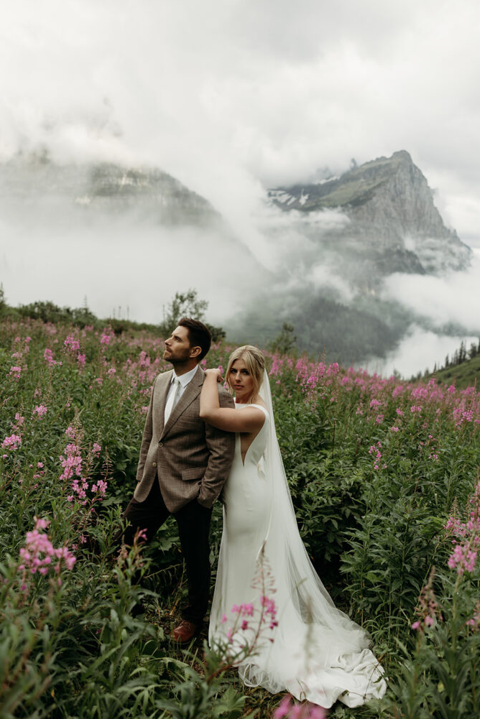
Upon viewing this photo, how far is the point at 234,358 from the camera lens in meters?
4.12

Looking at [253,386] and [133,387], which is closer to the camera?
[253,386]

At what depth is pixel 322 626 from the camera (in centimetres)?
413

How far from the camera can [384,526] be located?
4.41 metres

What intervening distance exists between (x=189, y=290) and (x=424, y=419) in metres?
16.6

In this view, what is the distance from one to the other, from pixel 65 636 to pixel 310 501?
3.25m

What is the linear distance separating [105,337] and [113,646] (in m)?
8.95

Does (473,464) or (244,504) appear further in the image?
(473,464)

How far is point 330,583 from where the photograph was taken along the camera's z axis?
16.8 feet

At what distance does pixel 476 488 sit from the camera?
11.0 feet

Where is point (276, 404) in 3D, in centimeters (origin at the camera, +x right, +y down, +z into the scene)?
(63, 78, 789)

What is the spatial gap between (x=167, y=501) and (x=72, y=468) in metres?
0.81

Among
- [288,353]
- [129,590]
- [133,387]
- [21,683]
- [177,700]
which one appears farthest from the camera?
[288,353]

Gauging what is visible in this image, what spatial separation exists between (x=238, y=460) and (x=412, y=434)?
13.5 ft

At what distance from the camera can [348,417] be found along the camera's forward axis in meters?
6.94

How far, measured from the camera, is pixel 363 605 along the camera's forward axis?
4.26 meters

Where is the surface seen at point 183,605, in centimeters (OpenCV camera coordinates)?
(-57, 250, 457)

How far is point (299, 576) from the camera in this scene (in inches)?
168

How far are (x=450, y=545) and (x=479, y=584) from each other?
2.06 ft

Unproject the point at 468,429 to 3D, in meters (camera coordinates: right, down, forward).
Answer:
(3.63, 1.13, 7.20)

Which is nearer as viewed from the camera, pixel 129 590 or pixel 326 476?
pixel 129 590

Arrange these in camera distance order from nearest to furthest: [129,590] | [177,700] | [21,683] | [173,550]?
[21,683] → [129,590] → [177,700] → [173,550]

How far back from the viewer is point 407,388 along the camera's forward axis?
1185cm
